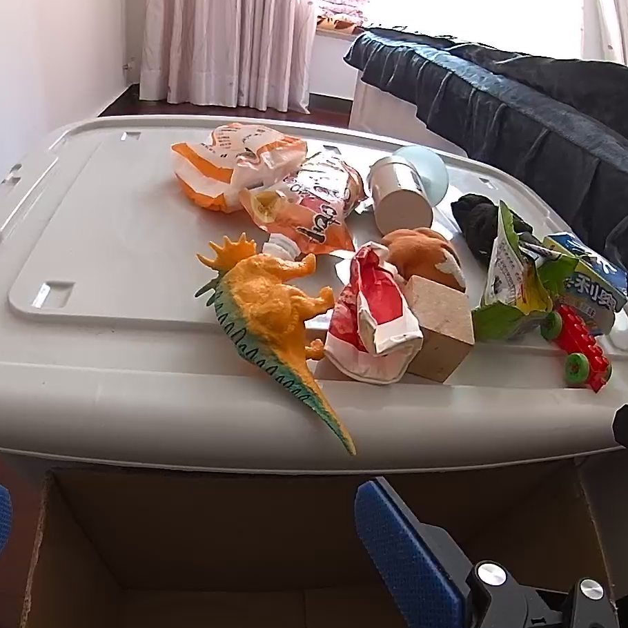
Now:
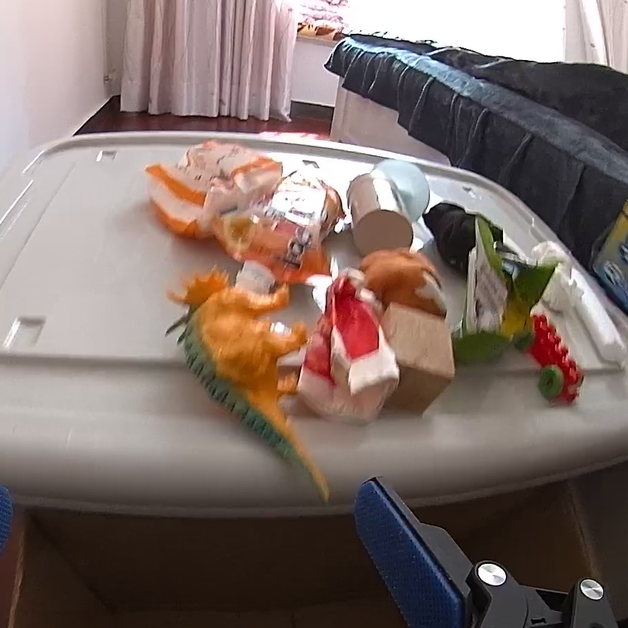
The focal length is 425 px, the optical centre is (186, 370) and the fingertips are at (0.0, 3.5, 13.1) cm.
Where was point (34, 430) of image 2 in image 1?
[64, 384]
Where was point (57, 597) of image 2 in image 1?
[73, 567]
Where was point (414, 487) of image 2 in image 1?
[433, 454]
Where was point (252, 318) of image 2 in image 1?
[281, 281]
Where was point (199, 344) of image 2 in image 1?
[229, 303]
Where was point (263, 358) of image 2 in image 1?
[293, 317]
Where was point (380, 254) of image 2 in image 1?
[401, 232]
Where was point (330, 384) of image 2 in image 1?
[355, 348]
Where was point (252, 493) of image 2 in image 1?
[280, 448]
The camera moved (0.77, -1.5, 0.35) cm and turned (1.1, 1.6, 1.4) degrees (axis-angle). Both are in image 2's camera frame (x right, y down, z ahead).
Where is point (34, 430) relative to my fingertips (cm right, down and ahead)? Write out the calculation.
Match in image 1: (64, 384)
Lens distortion: small
With the camera's turn undone = (64, 384) rotated by (-1.1, -1.6, -1.4) degrees = (51, 395)
Shift in y = 395 - 430 = -35 px
Pixels from centre = 395 - 370 = 25 px
Depth = (focal length · move down - pixels from centre · move ahead) / shift = (425 · (-1.5) - 25 · 0.35) / (-35) = (-637.5 - 8.75) / (-35) = -646.25 / (-35) = 18.5 cm
Right of the camera ≈ -7.0 cm
Down from the camera ≈ 2.8 cm
Offset = (right, down, depth) - fingertips = (-7.0, 2.8, 18.5) - (0.0, 3.5, 13.1) = (-7.0, -0.7, 5.4) cm
Would the fingertips close on that exact spot? no
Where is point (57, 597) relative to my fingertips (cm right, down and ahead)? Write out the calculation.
Match in image 1: (73, 567)
Lens distortion: too large to triangulate
Estimated depth ≈ 23.9 cm
Right of the camera ≈ -8.4 cm
Down from the camera ≈ 14.8 cm
Offset = (right, down, depth) - fingertips = (-8.4, 14.8, 23.9) - (0.0, 3.5, 13.1) = (-8.4, 11.3, 10.8) cm
Would the fingertips close on that exact spot? no
